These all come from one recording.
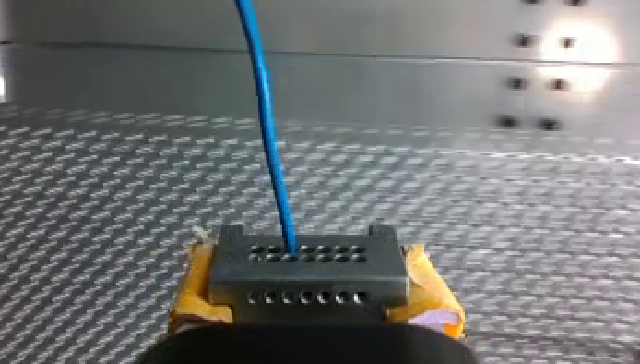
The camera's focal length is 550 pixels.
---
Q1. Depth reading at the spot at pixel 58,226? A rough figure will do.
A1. That's 48 cm.

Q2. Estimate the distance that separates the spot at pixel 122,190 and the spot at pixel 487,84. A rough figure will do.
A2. About 31 cm.

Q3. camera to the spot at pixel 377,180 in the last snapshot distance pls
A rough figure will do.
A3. Close to 46 cm.

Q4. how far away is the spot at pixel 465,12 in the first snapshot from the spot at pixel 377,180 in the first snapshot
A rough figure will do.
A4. Around 14 cm.

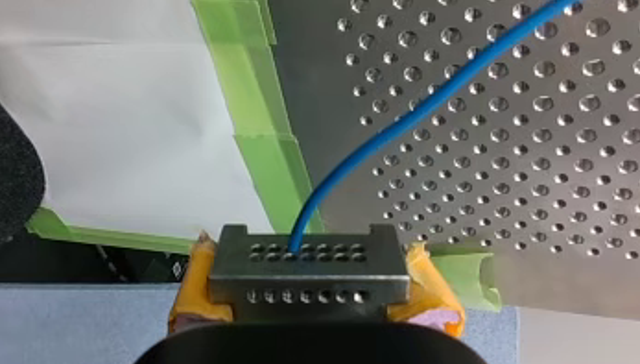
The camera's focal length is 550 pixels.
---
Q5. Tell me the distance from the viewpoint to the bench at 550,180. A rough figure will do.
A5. The depth is 31 cm.

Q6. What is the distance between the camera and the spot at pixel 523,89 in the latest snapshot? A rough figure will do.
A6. The camera is 28 cm from the spot at pixel 523,89 in the latest snapshot.

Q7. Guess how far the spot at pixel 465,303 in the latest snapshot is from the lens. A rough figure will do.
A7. Maybe 40 cm.

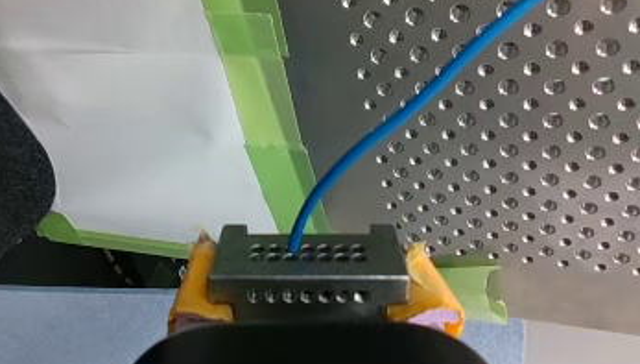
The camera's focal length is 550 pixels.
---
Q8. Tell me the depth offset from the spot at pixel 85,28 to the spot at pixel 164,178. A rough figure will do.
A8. 8 cm more distance.

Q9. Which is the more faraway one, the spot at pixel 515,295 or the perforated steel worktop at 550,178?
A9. The spot at pixel 515,295, by depth.

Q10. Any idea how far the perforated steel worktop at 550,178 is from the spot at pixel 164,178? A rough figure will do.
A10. 27 cm

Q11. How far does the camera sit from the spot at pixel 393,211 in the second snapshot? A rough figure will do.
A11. Approximately 37 cm.

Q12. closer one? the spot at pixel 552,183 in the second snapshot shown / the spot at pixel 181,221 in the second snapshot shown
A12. The nearer one is the spot at pixel 552,183 in the second snapshot shown.

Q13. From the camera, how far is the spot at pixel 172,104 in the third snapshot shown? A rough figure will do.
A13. Somewhere near 36 cm.

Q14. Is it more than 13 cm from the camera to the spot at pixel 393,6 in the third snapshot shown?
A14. Yes.

